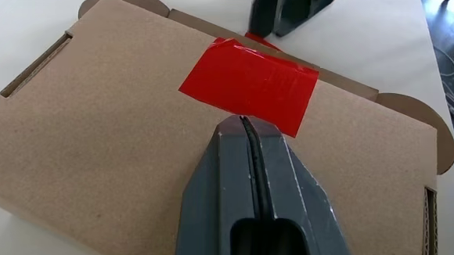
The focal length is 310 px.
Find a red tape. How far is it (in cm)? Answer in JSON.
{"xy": [236, 78], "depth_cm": 11.7}
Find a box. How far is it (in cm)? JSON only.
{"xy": [88, 148], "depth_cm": 9.4}
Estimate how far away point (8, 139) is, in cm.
9.2
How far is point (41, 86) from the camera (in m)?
0.104
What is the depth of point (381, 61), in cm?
21.0
